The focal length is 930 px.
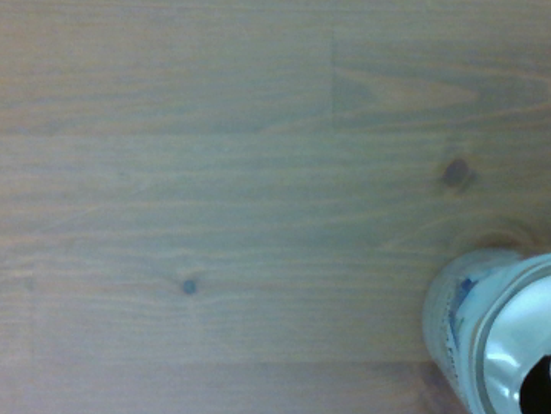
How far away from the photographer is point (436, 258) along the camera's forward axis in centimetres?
35.9

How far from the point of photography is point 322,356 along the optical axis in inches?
14.22

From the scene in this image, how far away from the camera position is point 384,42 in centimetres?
36.1

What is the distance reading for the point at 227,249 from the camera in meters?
0.364

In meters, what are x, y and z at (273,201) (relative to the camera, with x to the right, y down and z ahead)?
(-0.001, -0.002, 0.363)

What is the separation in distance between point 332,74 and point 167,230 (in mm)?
89

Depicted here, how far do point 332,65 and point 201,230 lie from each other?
0.083 metres

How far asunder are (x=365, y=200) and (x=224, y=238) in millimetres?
57

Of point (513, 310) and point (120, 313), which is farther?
point (120, 313)

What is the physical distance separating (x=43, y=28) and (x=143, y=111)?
0.050 m

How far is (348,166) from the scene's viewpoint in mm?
361

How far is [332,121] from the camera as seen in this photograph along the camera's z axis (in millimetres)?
362

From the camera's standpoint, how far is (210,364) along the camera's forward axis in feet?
1.193

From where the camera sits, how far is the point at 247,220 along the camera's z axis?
363mm

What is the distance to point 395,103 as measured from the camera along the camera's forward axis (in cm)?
36.0

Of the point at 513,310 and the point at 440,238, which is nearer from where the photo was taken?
the point at 513,310

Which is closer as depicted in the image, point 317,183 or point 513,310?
point 513,310

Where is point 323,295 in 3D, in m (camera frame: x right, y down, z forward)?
(0.019, 0.034, 0.361)

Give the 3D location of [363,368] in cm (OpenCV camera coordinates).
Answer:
(3.4, 6.3, 36.0)

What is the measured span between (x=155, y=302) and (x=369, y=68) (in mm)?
124

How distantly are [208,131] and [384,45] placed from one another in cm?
7.7
